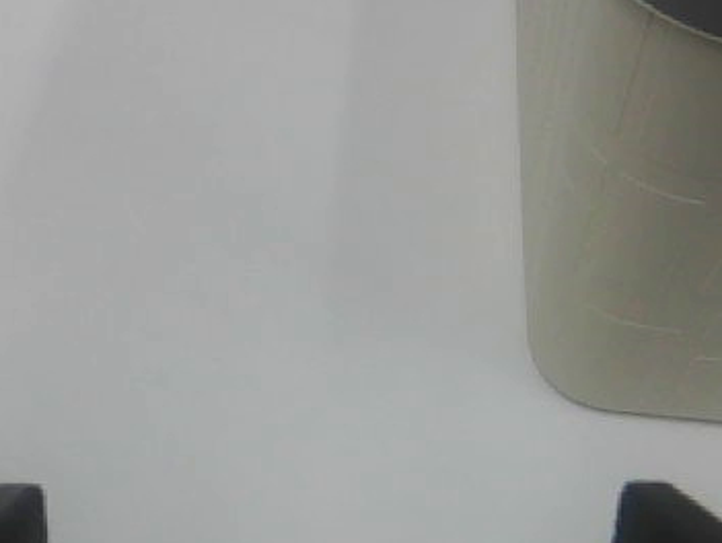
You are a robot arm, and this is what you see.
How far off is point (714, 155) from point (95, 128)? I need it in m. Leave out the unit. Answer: 0.317
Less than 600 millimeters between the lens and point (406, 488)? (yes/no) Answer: yes
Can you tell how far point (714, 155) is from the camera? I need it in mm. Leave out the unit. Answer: 291
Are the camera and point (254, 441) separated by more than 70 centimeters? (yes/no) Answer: no
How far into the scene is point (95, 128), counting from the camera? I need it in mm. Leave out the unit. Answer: 506
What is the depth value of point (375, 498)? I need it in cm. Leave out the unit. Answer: 38.5
